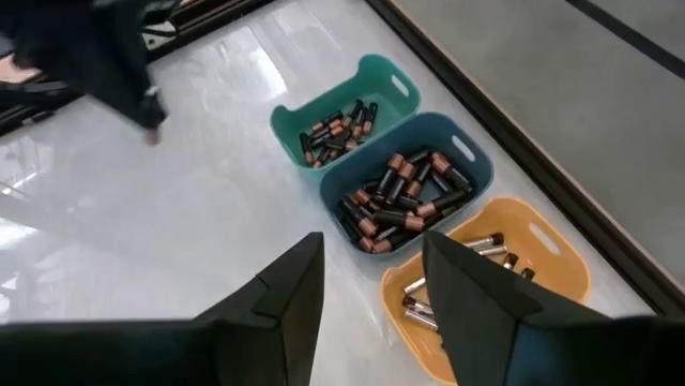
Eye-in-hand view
> How far does the camera sit from the orange bin located at (553, 273)?
~30.0 cm
> How far does the camera sit from the teal bin located at (337, 113)?
~43.1 cm
> How far does the camera sit from the blue bin located at (412, 183)?
~37.0 cm
> How far does the camera sit from the spot at (170, 226)?
~41.4 cm
> How far does the camera sit from the spot at (411, 367)?
~31.3 cm
> How far does the camera sit from the spot at (217, 85)?
~50.3 cm
> Compute the depth of the spot at (95, 78) in camera coordinates.
~22.2 cm
